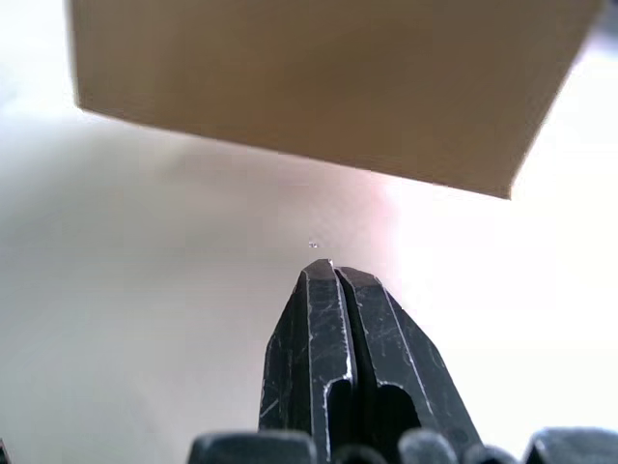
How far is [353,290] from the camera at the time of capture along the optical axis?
0.246 feet

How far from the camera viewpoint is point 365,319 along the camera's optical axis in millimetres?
68

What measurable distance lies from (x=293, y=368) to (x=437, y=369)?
0.024 meters

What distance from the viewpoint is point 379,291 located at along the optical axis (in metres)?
0.075

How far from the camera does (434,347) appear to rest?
0.066m

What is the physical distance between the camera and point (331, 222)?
19.3 cm

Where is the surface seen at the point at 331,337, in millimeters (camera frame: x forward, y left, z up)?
(64, -5, -18)

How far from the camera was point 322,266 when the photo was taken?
0.085 m

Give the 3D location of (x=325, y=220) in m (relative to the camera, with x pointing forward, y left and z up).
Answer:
(0.193, -0.011, 0.006)

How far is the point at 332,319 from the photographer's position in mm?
68

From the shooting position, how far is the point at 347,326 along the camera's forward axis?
67mm

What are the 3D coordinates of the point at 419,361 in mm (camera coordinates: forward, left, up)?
(62, -19, -21)

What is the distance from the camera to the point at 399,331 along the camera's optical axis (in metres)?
0.067
